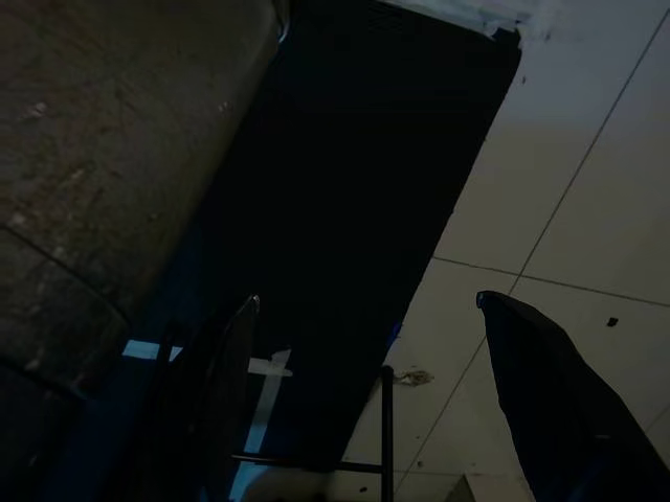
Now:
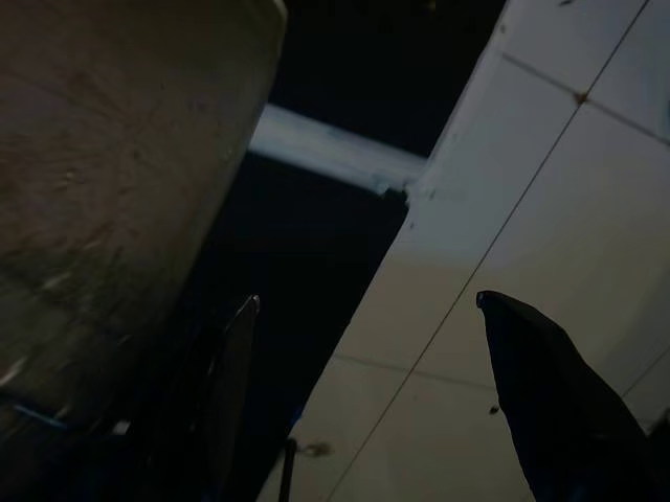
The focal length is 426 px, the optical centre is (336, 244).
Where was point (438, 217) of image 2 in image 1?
[553, 68]
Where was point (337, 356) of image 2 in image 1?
[438, 254]
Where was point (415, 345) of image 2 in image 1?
[525, 241]
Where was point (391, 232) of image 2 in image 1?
[499, 90]
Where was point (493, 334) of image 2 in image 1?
on the gripper
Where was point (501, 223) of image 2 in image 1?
[630, 73]
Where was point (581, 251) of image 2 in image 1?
out of view
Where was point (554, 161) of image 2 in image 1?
out of view
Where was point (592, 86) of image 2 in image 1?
out of view
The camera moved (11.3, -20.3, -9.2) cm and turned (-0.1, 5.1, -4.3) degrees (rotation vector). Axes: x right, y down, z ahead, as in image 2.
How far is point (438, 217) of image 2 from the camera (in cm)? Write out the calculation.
In image 1: (553, 68)
Lens distortion: small
With the camera's turn undone = (553, 68) rotated by (0.1, -5.1, 4.3) degrees = (519, 89)
Disparity in y = 89 - 217 = -128 px
Pixels from centre = 89 - 244 = -155 px
Depth = (focal length * move down - pixels from centre * move ahead) / disparity = (426 * (-20.3) - (-155) * (-9.2)) / (-128) = (-8647.8 - 1426) / (-128) = -10073.8 / (-128) = 78.7 cm
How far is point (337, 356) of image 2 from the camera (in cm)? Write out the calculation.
In image 1: (438, 254)
Lens distortion: small
With the camera's turn undone = (438, 254) rotated by (0.1, -5.1, 4.3) degrees = (398, 259)
Disparity in y = 259 - 356 = -97 px
Pixels from centre = 259 - 244 = 15 px
Depth = (focal length * move down - pixels from centre * move ahead) / disparity = (426 * (-20.3) - 15 * (-9.2)) / (-97) = (-8647.8 - (-138)) / (-97) = -8509.8 / (-97) = 87.7 cm
